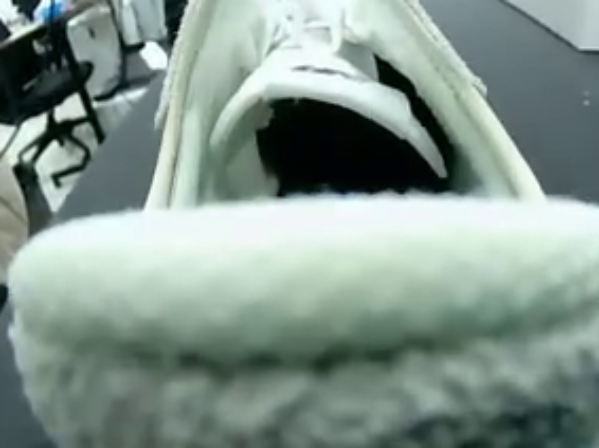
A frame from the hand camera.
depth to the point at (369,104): 97 mm
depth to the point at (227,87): 107 mm
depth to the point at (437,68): 88 mm
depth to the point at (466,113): 83 mm
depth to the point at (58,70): 2034 mm
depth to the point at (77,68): 1712 mm
